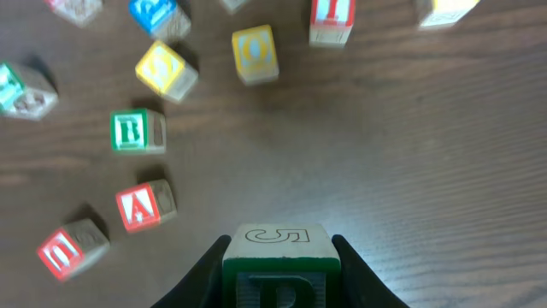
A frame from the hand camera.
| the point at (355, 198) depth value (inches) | 9.0 |
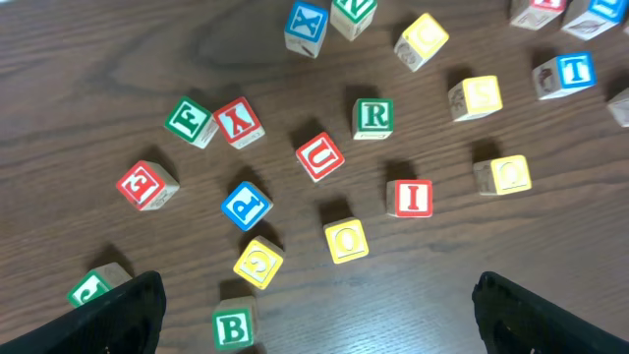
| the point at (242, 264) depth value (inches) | 10.0 |
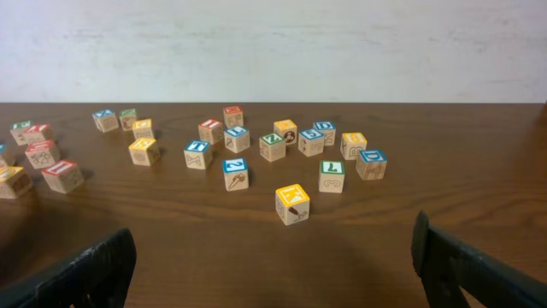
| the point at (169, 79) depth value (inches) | 23.5 |
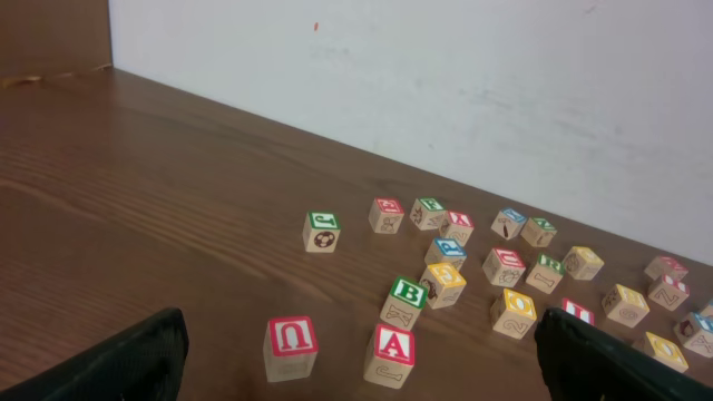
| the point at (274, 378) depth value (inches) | 9.7 |
